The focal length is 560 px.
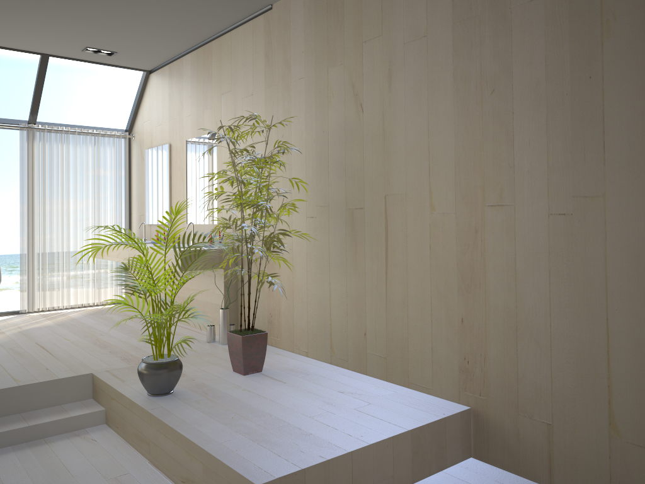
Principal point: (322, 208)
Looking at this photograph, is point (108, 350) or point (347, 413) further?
point (108, 350)

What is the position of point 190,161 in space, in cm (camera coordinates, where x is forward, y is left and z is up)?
(566, 134, 48)

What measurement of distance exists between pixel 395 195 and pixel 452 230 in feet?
1.58

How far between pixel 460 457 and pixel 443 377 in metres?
0.42

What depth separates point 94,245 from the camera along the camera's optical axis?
6368 millimetres

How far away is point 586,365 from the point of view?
252cm

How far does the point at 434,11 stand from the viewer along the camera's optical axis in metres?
3.20

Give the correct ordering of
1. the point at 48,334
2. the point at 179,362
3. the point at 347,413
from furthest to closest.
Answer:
the point at 48,334
the point at 179,362
the point at 347,413

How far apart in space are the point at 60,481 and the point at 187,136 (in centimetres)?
362

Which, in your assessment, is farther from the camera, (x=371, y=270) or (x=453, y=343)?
(x=371, y=270)

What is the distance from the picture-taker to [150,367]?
3.19 meters

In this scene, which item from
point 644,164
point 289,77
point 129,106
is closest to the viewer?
point 644,164

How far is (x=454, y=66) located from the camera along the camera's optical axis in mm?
3093

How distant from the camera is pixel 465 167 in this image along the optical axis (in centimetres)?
303

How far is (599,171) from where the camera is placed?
8.13 feet

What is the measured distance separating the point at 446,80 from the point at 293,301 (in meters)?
2.05

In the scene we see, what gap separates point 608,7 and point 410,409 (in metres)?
2.17

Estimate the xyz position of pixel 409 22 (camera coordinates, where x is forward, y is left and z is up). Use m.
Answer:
(3.36, -0.52, 1.12)

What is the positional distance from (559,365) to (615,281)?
488 millimetres

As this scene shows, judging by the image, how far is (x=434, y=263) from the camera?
10.5ft

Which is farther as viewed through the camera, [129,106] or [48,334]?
[129,106]

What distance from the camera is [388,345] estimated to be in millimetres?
3484

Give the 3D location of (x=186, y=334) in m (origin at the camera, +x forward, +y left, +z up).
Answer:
(4.97, 1.21, -1.13)
